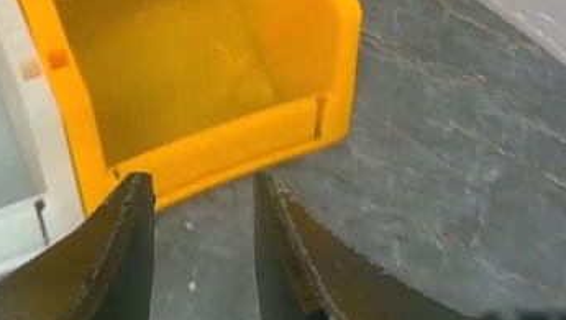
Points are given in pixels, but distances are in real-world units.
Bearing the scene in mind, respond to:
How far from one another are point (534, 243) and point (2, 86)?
26.9cm

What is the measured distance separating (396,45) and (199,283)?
0.160m

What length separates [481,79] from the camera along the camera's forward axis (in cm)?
38.7

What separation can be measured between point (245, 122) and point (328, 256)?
0.190 m

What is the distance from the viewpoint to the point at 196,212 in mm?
317

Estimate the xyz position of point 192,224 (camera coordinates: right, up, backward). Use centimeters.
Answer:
(-4.1, -2.8, -31.5)

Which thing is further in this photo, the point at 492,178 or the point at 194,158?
the point at 492,178

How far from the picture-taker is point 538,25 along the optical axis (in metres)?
0.401

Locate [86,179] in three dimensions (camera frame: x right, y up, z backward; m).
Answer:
(-0.070, -0.007, -0.245)

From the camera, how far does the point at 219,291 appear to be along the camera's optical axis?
1.026 feet

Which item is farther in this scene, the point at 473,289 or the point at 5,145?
the point at 473,289

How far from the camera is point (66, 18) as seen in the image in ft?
1.018

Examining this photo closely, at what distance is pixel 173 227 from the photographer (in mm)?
312

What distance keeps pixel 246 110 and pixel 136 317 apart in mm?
231

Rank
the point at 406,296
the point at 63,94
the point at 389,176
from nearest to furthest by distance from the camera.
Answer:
the point at 406,296 < the point at 63,94 < the point at 389,176

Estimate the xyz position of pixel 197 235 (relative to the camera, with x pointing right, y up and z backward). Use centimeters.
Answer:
(-3.8, -3.3, -31.4)

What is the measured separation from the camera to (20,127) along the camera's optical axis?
0.872 ft

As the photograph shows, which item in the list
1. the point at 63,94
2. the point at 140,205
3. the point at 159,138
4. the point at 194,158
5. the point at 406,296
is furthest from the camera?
the point at 159,138

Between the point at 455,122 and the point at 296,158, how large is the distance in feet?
0.299

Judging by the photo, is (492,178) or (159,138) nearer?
(159,138)

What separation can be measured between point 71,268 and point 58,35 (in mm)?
159

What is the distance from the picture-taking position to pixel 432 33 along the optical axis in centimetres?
38.2

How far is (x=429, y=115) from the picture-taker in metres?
0.370
